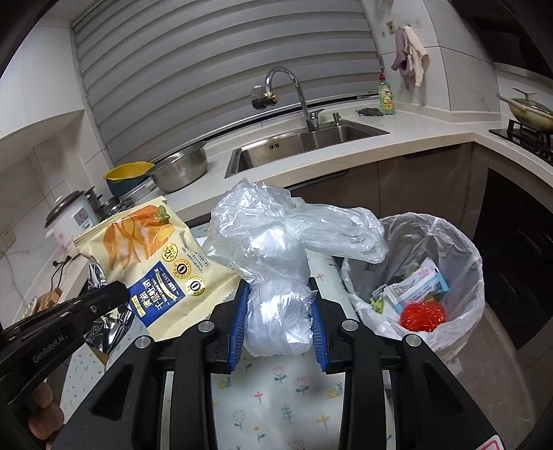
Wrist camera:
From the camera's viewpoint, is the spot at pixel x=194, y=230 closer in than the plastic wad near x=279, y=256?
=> nope
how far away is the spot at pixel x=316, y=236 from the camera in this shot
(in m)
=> 0.108 meters
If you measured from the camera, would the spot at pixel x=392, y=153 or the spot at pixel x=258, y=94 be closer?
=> the spot at pixel x=392, y=153
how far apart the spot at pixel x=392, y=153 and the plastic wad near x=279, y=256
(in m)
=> 0.589 meters
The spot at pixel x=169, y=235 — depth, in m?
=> 0.163 meters
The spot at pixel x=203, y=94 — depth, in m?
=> 0.864 meters
